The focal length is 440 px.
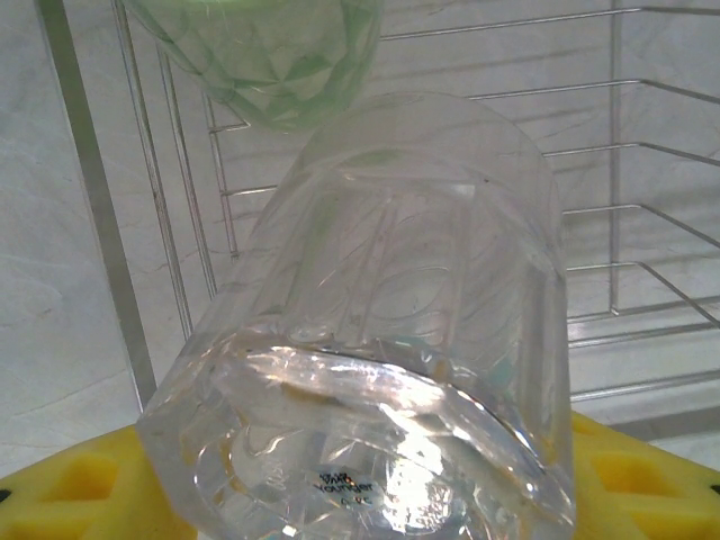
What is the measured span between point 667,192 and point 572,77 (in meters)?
0.09

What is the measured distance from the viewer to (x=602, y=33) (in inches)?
8.98

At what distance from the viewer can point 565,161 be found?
0.24m

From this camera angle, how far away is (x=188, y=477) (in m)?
0.06

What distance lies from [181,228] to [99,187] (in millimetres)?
46

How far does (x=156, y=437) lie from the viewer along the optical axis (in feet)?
0.21

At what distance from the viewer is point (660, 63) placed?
0.23m

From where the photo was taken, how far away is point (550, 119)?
236 millimetres

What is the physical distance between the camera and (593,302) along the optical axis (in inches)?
10.32

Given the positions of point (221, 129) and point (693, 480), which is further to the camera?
point (221, 129)

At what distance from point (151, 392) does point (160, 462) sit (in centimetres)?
21.5

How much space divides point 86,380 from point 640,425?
34.4 cm

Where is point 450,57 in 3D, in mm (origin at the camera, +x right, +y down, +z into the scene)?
(50, -110, 226)

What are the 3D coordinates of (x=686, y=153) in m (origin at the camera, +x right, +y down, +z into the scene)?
(0.187, -0.066, 0.245)

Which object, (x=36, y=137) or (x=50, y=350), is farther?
(x=50, y=350)

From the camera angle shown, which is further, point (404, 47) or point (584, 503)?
point (404, 47)

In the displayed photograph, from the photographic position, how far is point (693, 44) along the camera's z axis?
0.762ft

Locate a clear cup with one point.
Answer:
[394,316]
